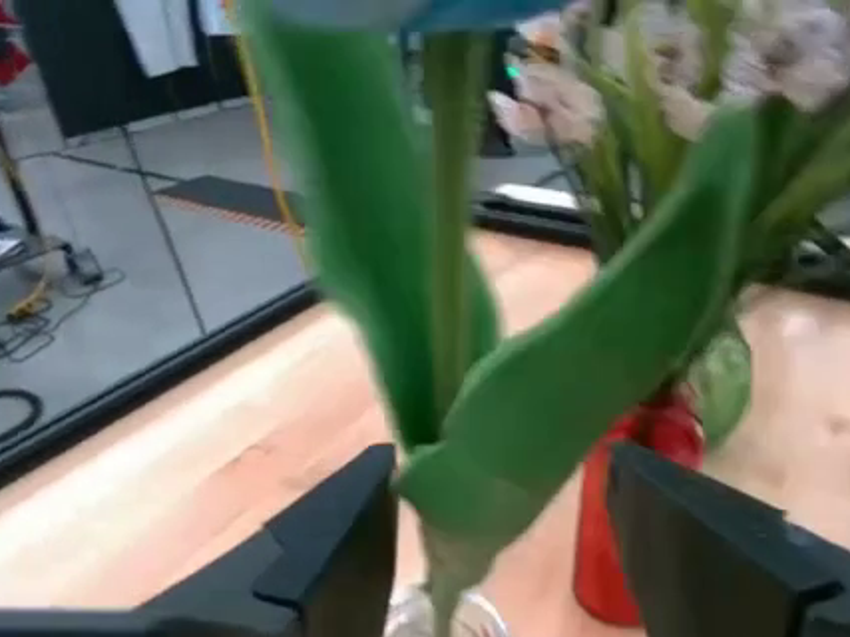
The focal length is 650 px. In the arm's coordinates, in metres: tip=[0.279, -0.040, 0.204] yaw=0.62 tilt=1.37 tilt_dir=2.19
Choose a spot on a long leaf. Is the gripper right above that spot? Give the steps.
Long leaf: pixel (373, 212)
Spot straight below the gripper: (497, 477)
Offset right in the picture ≈ -0.020 m
Offset up in the picture ≈ 0.010 m
Picture right, in the arm's axes = (cos(yaw), sin(yaw)) = (cos(0.62), sin(0.62)) = (0.814, 0.581)
Picture up, in the arm's axes = (-sin(yaw), cos(yaw)) = (-0.581, 0.814)
Move = offset right · picture right + offset up · picture up = -0.020 · (0.814, 0.581) + 0.010 · (-0.581, 0.814) = (-0.022, -0.003) m
Goal = tip + move = (0.279, -0.040) + (-0.022, -0.003) = (0.257, -0.043) m
Length of the move = √((-0.022)² + (-0.003)²) = 0.022 m
Lined up (within 0.02 m)? 0.022 ≥ 0.02, so no
